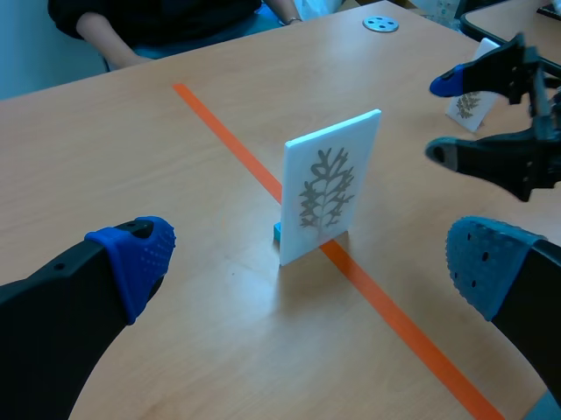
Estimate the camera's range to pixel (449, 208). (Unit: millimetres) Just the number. 412
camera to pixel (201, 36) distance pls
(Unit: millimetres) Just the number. 885
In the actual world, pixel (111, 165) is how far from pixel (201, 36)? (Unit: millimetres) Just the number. 606
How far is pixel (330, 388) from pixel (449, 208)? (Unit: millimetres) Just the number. 257
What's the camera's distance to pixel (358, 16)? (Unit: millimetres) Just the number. 769
